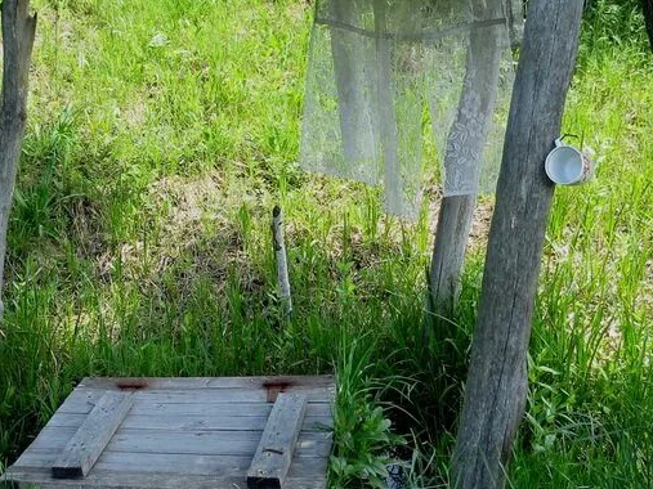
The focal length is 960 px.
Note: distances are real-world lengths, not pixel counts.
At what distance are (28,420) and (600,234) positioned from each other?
310 cm

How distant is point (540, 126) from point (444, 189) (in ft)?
2.78

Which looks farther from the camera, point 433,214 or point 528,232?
point 433,214

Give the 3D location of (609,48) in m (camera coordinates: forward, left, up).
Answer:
(6.90, -1.96, 1.38)

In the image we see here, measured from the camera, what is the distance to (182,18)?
7.17 m

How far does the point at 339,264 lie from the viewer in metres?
5.54

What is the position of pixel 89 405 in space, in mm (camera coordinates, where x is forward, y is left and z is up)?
(4340, 1077, -730)

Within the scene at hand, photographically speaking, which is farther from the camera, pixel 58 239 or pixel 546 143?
pixel 58 239

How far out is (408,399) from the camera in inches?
180

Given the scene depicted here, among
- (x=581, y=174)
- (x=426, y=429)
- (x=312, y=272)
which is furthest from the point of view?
(x=312, y=272)

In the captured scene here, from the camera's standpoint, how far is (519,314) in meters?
3.23

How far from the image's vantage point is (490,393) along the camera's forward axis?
328 cm

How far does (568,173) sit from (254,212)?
3060 mm

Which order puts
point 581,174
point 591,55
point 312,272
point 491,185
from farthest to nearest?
point 591,55 → point 312,272 → point 491,185 → point 581,174

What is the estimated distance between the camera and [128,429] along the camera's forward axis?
414 centimetres

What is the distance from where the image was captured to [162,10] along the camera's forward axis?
7.16m

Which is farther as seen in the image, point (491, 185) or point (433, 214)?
point (433, 214)

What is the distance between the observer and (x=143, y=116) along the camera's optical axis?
6463mm

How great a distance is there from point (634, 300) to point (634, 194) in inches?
36.4

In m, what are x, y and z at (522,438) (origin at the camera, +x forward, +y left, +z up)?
(4.04, -0.76, -0.75)

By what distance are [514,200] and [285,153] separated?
321 centimetres

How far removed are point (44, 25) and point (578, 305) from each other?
443cm

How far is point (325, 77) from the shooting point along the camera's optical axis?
422 centimetres
